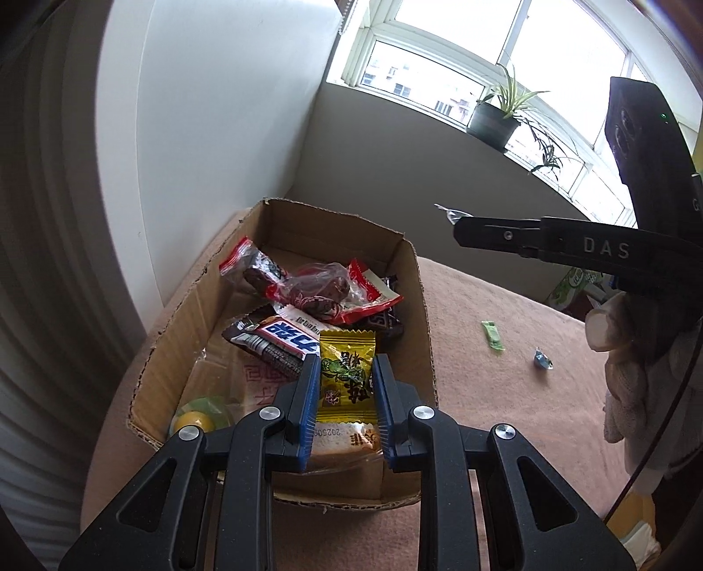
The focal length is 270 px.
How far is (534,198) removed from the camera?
2.240ft

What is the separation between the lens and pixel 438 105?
1.148 m

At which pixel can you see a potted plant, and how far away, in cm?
[492,123], 56.9 cm

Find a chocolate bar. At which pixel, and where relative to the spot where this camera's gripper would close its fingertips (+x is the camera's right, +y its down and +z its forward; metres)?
(281, 338), offset (-0.038, -0.007, 0.025)

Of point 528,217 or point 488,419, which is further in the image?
point 528,217

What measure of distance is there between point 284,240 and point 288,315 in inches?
5.24

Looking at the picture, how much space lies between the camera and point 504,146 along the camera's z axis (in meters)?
0.619

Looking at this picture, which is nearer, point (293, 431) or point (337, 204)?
point (293, 431)

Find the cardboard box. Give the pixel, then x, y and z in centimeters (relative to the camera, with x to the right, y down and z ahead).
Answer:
[334, 233], at (-1.3, -6.5, 29.3)

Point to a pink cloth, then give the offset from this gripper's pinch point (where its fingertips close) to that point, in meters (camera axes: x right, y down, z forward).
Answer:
(505, 417), offset (0.168, 0.098, 0.096)

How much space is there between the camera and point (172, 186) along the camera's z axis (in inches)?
6.99

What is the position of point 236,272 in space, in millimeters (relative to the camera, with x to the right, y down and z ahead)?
(-90, -15, 210)

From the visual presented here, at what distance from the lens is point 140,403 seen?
0.334ft

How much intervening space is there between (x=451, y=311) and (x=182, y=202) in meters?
0.324

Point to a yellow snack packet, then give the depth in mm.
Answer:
[347, 382], 110 mm

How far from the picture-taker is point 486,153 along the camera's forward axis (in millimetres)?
621

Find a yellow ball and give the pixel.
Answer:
(196, 419)

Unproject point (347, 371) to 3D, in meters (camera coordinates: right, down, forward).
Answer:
(0.000, 0.034, 0.113)

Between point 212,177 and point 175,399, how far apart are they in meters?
0.223

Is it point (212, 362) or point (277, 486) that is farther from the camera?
point (212, 362)

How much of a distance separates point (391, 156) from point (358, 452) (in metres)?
0.716

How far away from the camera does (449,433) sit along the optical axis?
64mm

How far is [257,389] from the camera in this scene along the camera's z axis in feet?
0.481
